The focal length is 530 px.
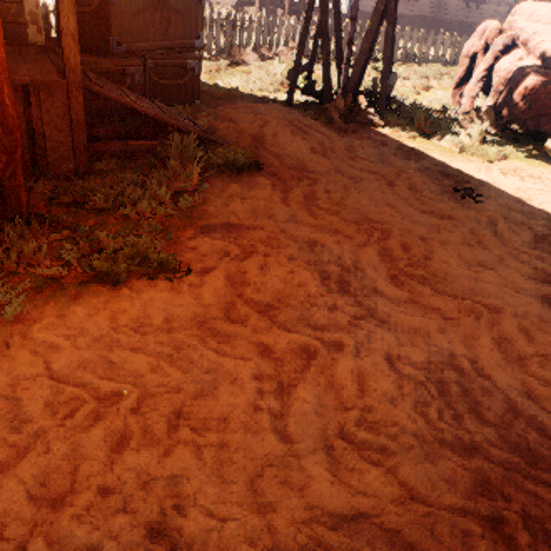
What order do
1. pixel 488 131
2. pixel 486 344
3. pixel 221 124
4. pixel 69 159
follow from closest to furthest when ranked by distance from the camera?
pixel 486 344, pixel 69 159, pixel 221 124, pixel 488 131

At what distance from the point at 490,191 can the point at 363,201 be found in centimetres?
186

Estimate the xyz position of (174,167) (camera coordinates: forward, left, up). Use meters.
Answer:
(5.49, 1.03, 1.10)

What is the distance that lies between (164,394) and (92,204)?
8.58 feet

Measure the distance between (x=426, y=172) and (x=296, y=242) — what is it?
2.97 m

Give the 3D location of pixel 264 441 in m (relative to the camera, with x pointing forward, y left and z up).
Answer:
(2.68, 0.05, -0.83)

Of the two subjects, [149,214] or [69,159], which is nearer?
[149,214]

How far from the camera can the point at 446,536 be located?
2.28 m

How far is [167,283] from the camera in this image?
3.88 m

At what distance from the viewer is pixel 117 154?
5904 millimetres

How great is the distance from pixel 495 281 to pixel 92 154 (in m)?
4.33

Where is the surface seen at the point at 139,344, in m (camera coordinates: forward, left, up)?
(3.25, 0.82, -0.42)

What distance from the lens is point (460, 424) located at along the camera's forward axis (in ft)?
9.45

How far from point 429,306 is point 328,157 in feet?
10.9

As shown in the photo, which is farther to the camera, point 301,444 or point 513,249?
point 513,249

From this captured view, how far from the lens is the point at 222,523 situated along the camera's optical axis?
2.24 meters

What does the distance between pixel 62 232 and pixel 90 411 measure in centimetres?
196

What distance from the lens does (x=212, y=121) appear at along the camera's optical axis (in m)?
6.82

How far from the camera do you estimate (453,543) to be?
7.42 ft

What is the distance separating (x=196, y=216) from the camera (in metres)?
4.97

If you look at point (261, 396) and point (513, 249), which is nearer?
point (261, 396)

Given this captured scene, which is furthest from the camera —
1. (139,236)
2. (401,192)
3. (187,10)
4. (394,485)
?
(187,10)

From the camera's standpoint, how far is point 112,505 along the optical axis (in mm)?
2301
